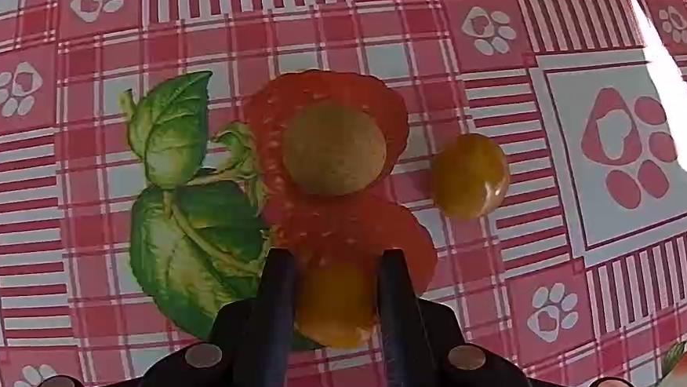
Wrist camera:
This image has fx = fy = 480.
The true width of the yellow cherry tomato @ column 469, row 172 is 21 millimetres.
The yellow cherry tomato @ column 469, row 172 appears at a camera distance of 124 millimetres.
